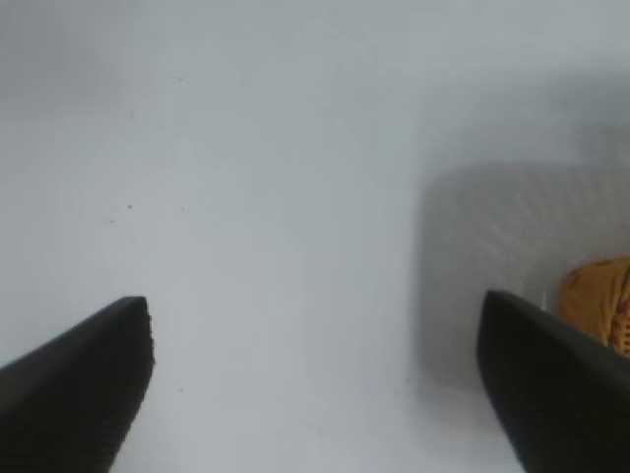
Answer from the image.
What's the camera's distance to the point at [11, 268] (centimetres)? I'd say 29.5 cm.
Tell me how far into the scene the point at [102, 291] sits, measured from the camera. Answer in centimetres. Its depth is about 30.1 cm.
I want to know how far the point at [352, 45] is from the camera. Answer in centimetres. Estimated at 29.1 cm.
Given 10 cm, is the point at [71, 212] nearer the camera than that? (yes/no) no
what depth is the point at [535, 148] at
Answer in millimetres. About 308 mm.
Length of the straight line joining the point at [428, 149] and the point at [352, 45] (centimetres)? I'd say 7.4 cm.
